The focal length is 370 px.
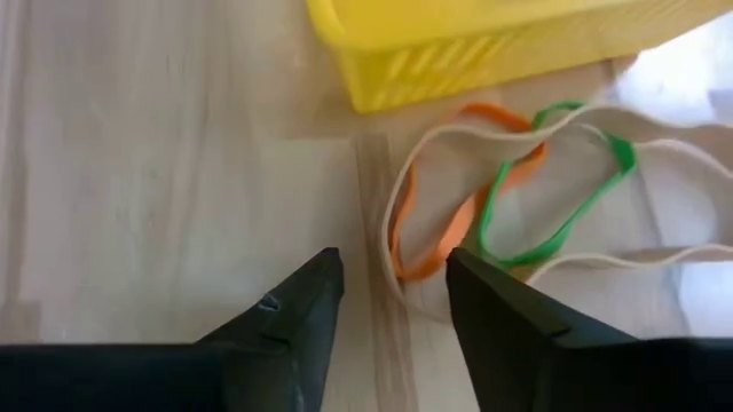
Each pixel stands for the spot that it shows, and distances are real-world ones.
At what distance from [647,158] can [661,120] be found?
0.02 metres

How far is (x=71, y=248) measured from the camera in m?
0.11

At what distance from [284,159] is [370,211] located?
3.4cm

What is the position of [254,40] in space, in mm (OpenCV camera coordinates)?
(-40, -59, 135)

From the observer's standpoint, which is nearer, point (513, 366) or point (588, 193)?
point (513, 366)

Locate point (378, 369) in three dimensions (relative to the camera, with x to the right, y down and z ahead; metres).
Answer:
(0.004, 0.052, 0.115)

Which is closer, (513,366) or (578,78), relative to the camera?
(513,366)

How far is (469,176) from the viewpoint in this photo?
0.13 m

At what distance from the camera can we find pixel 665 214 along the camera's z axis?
0.448ft

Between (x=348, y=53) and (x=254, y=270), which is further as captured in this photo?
(x=254, y=270)

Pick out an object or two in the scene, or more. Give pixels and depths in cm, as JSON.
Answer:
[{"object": "bright yellow plastic basket", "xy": [481, 40], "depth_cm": 8.8}]

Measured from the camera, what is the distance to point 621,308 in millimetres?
127

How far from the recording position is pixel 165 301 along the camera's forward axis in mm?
113

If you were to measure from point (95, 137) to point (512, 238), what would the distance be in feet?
0.47

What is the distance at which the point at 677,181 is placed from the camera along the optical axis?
14.0 cm

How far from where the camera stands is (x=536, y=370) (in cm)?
6.3

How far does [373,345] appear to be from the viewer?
0.12 metres

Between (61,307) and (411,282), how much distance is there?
0.350ft
